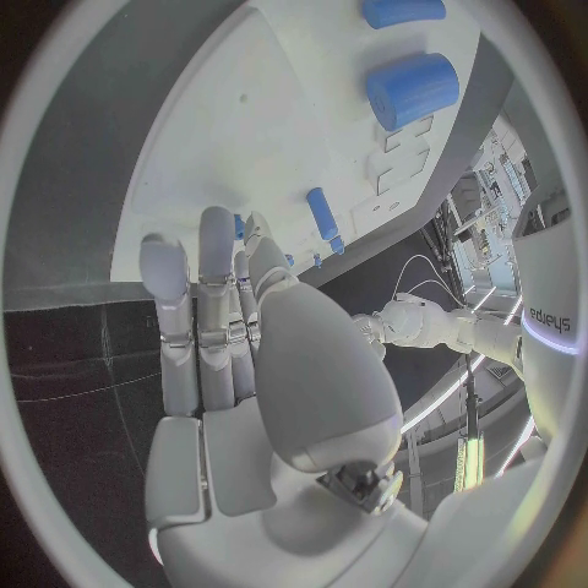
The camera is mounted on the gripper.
distance from camera to the surface at (184, 200): 0.103 meters
the surface at (288, 124) camera distance: 0.086 meters
the surface at (335, 197) distance from viewpoint: 0.183 meters
